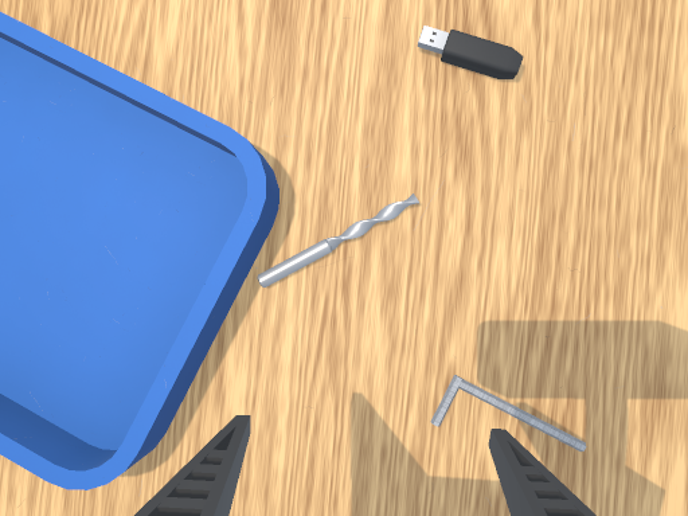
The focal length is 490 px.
> Is the hex key @ (504,407) out past 30 centimetres from the camera?
A. Yes
B. No
B
> If you stretched a string from the plug @ (472,53) straight to the hex key @ (504,407), how long would it be?
A. 9 centimetres
B. 16 centimetres
C. 5 centimetres
B
> Distance from the spot at (260,36) to the spot at (363,238)?
A. 6 centimetres
B. 3 centimetres
C. 11 centimetres
C
> Estimate, in the real 3D scene, the distance from the spot at (374,297) to the spot at (3,512).
A. 20 centimetres
B. 29 centimetres
A
